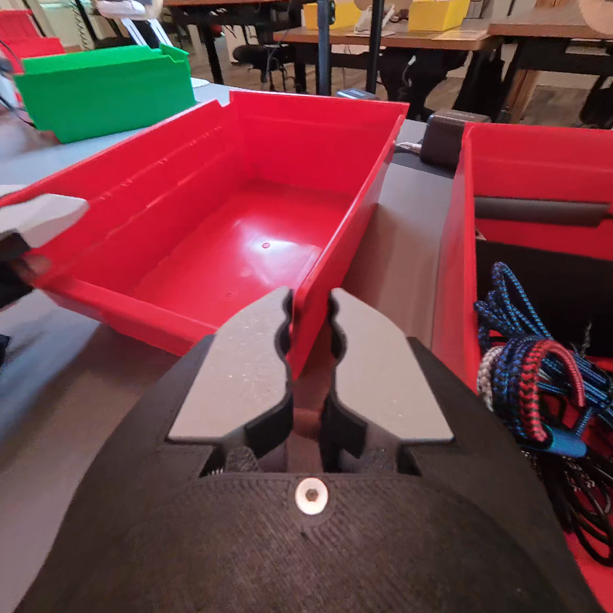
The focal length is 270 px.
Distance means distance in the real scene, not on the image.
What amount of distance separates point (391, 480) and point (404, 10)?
246.9 centimetres

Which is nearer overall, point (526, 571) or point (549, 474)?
point (526, 571)

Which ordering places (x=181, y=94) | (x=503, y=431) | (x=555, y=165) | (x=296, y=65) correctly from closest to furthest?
1. (x=503, y=431)
2. (x=555, y=165)
3. (x=181, y=94)
4. (x=296, y=65)

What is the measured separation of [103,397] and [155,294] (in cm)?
9.8

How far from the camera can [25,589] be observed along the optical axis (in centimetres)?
13.4

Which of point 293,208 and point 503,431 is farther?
point 293,208

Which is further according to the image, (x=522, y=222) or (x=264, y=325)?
(x=522, y=222)

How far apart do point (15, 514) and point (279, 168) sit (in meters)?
0.39

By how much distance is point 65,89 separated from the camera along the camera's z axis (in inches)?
18.67

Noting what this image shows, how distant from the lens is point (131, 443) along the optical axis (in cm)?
6.2

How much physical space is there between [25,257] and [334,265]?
19.9 cm

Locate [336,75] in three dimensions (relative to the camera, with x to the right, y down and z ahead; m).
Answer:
(0.331, -2.511, 2.981)

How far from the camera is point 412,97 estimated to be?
5.504ft

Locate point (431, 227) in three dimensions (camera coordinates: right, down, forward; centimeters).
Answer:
(14.4, -9.0, 31.1)

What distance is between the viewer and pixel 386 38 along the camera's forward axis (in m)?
1.31

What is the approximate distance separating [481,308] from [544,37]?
66.38 inches

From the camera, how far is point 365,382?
77mm

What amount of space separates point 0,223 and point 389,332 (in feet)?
0.74

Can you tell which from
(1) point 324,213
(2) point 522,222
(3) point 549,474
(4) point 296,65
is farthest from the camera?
(4) point 296,65

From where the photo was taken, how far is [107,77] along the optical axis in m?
0.49

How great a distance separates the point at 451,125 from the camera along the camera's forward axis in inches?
14.43

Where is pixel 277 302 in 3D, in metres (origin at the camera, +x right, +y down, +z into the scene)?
(-0.012, -0.001, 0.113)

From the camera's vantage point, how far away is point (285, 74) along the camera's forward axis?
8.262 feet
